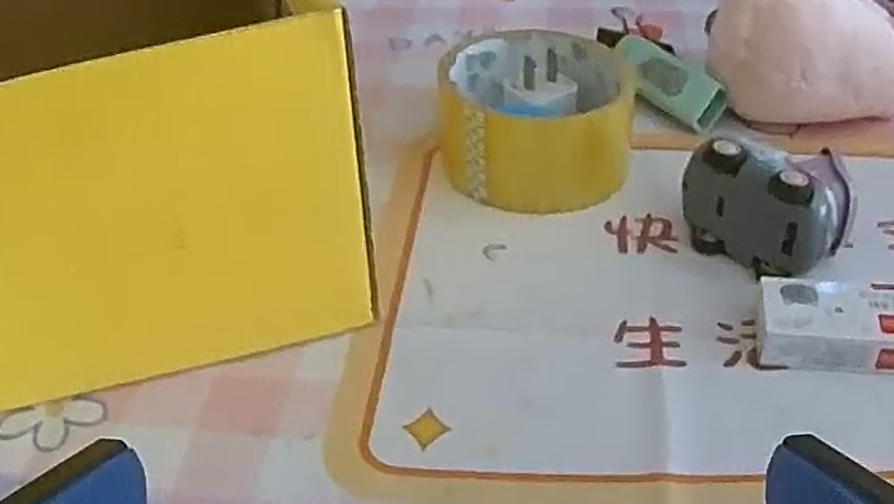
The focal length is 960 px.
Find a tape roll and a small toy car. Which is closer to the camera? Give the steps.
Tape roll: pixel (508, 160), depth ~ 37.7 cm
Small toy car: pixel (772, 212), depth ~ 33.2 cm
Comparison: 33.2 < 37.7
Closer: small toy car
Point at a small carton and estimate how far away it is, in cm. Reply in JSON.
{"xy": [815, 323], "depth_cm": 30.2}
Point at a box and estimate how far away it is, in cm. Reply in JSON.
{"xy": [52, 154], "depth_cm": 25.4}
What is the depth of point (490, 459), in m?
0.28
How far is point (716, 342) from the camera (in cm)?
31.9
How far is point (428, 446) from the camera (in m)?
0.29
